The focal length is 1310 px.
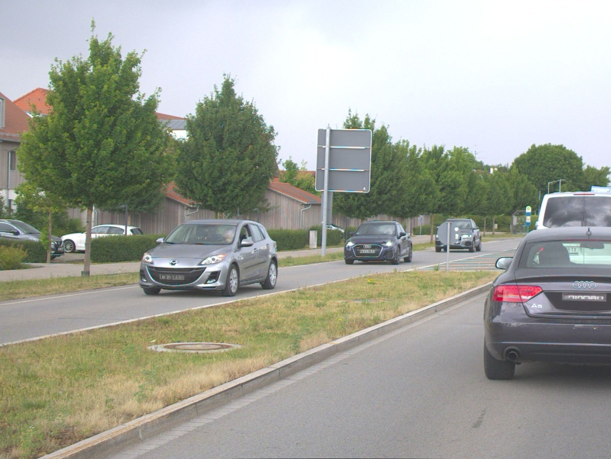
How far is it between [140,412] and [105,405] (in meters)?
0.45

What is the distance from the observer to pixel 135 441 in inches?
333

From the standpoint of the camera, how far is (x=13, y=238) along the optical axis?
52812 mm

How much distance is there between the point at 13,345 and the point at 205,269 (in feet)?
34.9

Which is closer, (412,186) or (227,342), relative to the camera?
(227,342)

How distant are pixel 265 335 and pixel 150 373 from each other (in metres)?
4.10

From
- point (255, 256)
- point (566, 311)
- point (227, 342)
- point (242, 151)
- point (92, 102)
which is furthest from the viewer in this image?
point (242, 151)

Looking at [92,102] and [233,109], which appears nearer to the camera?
[92,102]

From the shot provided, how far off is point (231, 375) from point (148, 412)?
1.94m

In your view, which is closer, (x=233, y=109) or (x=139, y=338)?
(x=139, y=338)

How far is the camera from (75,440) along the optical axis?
27.5 feet

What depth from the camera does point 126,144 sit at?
36391 millimetres

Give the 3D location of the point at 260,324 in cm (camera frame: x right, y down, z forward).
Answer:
(-58, 122, 1684)

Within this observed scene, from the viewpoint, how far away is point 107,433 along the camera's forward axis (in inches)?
336

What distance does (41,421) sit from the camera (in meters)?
8.89

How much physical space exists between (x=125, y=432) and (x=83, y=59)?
3043 cm

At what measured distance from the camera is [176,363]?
497 inches

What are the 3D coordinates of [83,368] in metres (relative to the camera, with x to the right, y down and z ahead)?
(-2.08, 1.29, 12.26)

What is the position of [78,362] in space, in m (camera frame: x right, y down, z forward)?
(-2.21, 1.28, 12.78)

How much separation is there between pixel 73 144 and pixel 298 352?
80.9 ft

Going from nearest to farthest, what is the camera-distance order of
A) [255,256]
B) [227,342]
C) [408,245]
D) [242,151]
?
1. [227,342]
2. [255,256]
3. [408,245]
4. [242,151]

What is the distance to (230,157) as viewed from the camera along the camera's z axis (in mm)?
47765

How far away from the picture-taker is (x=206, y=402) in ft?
32.7
